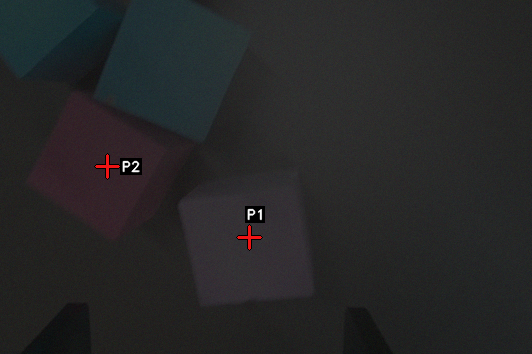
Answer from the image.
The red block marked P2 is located 11.0 centimetres from the end effector's fingertips.
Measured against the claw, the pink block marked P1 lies right.
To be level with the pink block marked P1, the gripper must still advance 6.2 centimetres.
